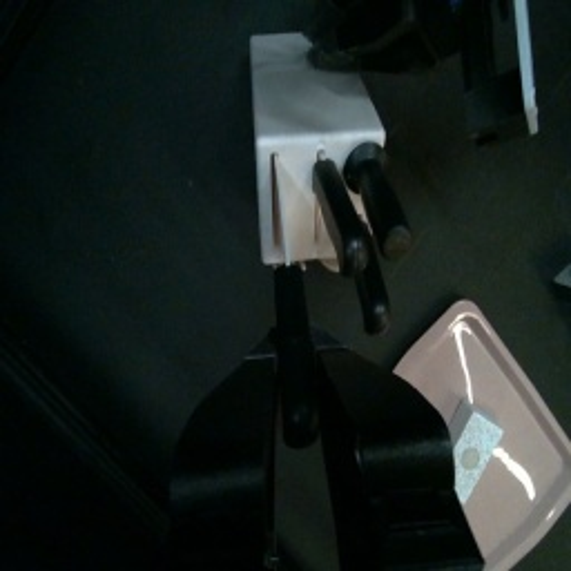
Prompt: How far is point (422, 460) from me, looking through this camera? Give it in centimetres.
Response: 7.2

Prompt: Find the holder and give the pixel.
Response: (311, 134)

